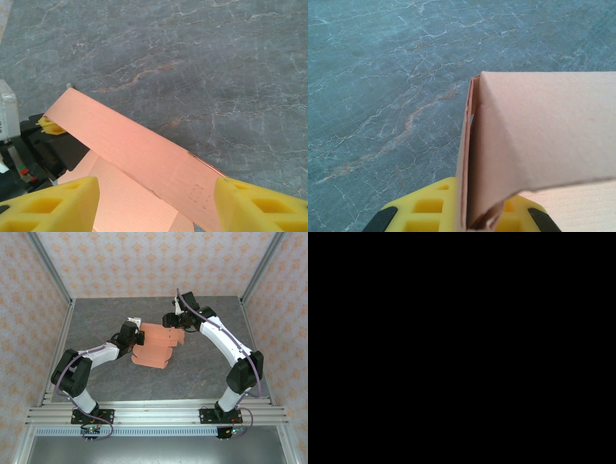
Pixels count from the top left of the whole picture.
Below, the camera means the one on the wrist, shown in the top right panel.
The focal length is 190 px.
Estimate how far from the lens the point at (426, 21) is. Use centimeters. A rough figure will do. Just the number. 29
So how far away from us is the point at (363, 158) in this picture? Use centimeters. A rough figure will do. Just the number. 19
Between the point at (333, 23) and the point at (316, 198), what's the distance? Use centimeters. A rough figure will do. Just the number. 22
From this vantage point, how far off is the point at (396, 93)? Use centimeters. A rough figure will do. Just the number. 23
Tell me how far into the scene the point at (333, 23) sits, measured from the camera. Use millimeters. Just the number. 257
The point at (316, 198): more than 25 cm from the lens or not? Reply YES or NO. NO
